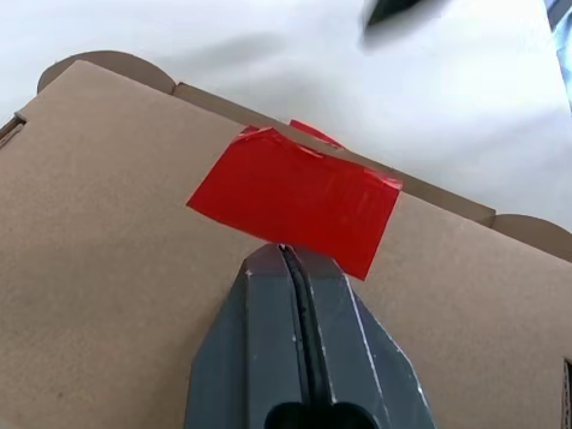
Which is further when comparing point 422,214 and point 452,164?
point 452,164

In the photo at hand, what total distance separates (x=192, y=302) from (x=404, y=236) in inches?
2.07

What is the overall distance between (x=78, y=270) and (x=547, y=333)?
0.10 metres

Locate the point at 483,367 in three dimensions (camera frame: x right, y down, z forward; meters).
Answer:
(0.041, 0.032, 0.101)

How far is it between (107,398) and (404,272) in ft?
0.23

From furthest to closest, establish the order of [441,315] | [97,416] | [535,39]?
[535,39], [441,315], [97,416]

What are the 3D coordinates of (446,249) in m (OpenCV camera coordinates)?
(0.038, 0.008, 0.117)

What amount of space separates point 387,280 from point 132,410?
0.202 ft

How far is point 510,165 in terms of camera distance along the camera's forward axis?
8.83 inches

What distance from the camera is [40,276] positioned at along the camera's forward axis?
9.5 cm

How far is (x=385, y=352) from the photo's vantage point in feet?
0.22

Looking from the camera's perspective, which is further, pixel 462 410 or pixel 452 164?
pixel 452 164

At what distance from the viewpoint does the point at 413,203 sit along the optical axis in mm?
121

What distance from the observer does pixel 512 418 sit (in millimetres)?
94

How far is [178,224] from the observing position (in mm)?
109

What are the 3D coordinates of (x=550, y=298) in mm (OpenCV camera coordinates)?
(61, 19, 112)

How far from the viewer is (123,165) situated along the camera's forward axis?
0.11 m

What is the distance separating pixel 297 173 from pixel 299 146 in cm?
1.1

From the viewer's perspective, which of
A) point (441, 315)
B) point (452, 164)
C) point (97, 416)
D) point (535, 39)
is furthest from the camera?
point (535, 39)

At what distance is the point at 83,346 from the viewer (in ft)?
0.29

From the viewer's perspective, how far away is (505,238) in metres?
0.12

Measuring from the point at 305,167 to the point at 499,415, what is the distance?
0.221 ft

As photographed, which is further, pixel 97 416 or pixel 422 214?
pixel 422 214
